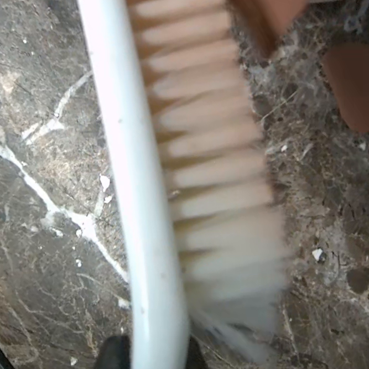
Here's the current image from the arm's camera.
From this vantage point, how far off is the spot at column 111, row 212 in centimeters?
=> approx. 25.0 centimetres
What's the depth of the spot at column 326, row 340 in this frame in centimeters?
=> approx. 26.7 centimetres
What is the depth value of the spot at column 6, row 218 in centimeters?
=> approx. 25.5 centimetres
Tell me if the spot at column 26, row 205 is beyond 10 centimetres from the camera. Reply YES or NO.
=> YES
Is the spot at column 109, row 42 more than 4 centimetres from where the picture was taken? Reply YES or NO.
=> YES
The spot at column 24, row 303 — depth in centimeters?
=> approx. 27.1 centimetres
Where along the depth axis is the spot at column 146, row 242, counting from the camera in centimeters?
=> approx. 6.4 centimetres
